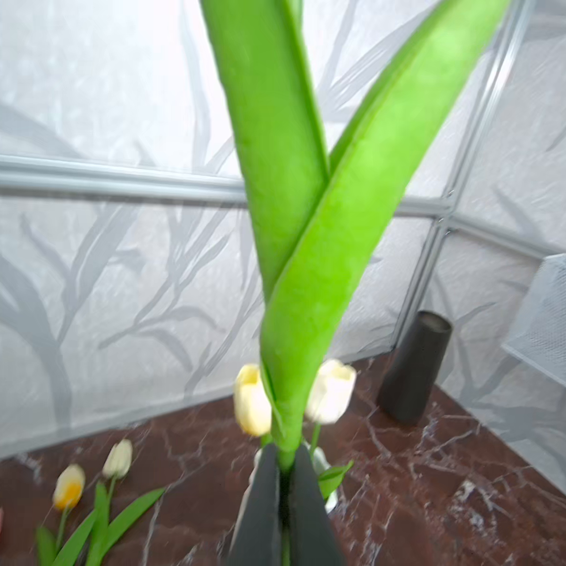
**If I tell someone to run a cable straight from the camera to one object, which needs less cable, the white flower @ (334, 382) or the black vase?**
the white flower

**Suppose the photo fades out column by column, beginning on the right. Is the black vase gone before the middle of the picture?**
yes

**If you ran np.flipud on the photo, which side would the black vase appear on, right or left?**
right

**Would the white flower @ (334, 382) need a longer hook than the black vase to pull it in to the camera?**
no

